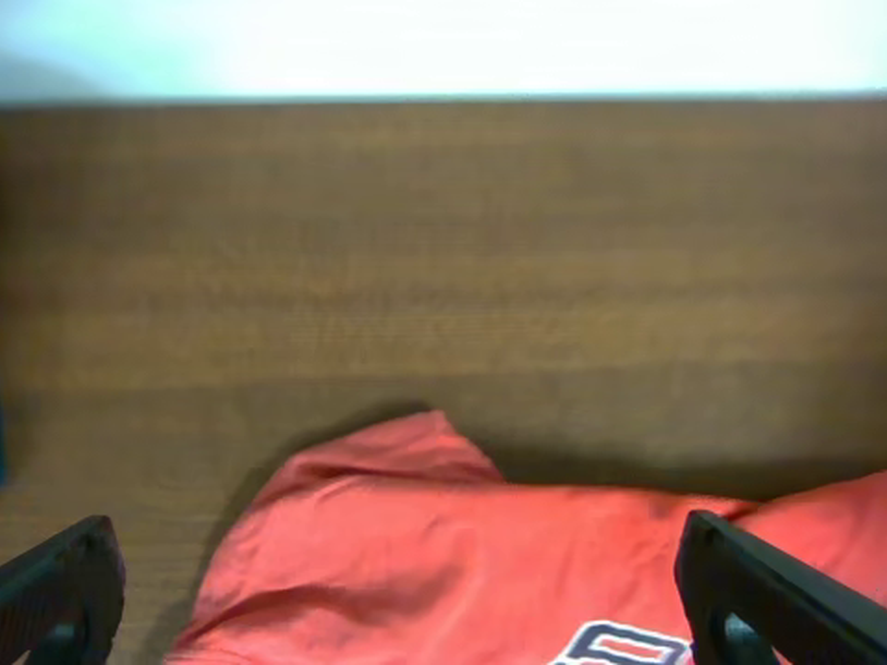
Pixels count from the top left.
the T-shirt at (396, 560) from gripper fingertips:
16 cm
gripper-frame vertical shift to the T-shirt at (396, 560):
12 cm down
